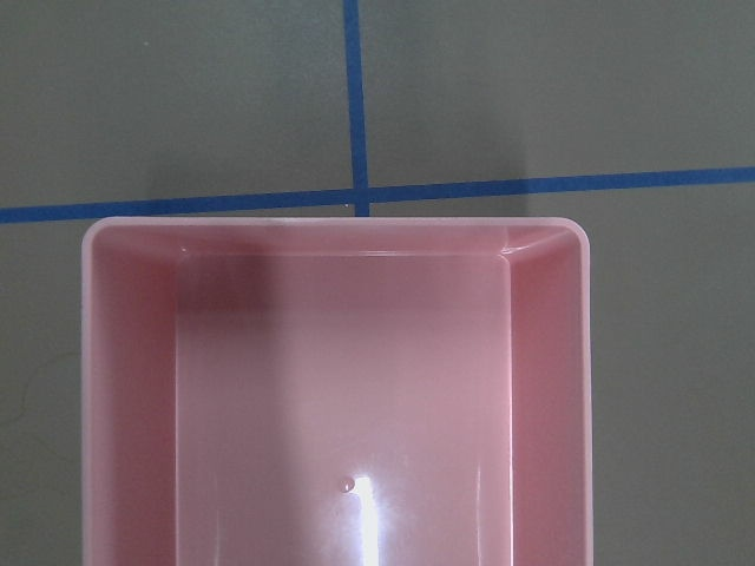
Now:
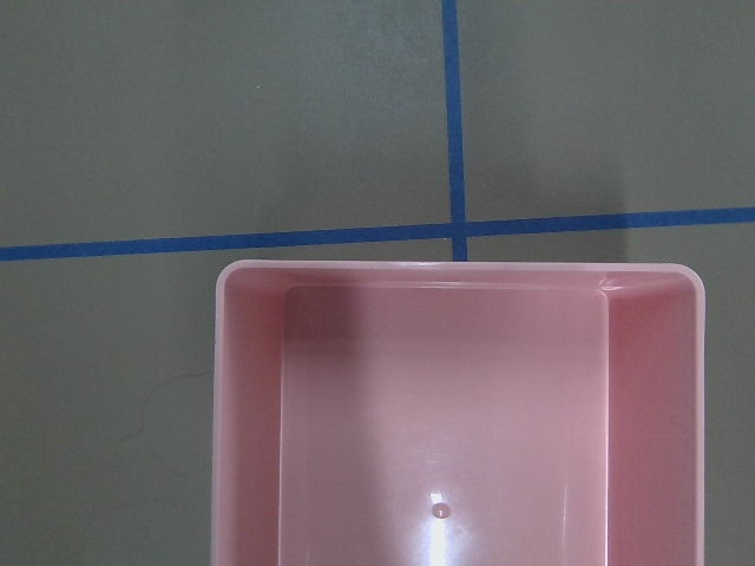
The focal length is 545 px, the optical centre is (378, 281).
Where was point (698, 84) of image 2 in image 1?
[595, 50]
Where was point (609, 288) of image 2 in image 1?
[507, 251]
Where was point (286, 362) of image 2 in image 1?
[180, 336]
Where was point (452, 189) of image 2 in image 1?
[353, 153]
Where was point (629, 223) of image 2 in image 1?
[529, 189]
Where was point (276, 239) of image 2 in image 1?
[168, 207]
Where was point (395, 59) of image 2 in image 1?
[293, 18]
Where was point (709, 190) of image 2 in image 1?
[606, 156]
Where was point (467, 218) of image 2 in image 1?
[369, 184]
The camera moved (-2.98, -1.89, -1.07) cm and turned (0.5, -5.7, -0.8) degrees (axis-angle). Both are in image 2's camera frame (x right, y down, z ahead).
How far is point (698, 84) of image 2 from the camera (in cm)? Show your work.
In image 1: (595, 50)
Lens distortion: small
Without the rotation = (595, 50) rotated by (-0.5, 5.7, 0.8) degrees = (663, 49)
Disparity in x = 663 - 698 = -35 px
Pixels from centre = 663 - 378 = 285 px
Depth = (focal length * move right - pixels from centre * move ahead) / disparity = (545 * (-2.98) - 285 * (-1.07)) / (-35) = (-1624.1 - (-304.95)) / (-35) = -1319.15 / (-35) = 37.7 cm
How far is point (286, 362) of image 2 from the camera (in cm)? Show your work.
In image 1: (180, 336)
Lens distortion: small
Without the rotation = (180, 336) rotated by (-0.5, 5.7, 0.8) degrees = (239, 337)
Disparity in x = 239 - 286 = -47 px
Pixels from centre = 239 - 378 = -139 px
Depth = (focal length * move right - pixels from centre * move ahead) / disparity = (545 * (-2.98) - (-139) * (-1.07)) / (-47) = (-1624.1 - 148.73) / (-47) = -1772.83 / (-47) = 37.7 cm
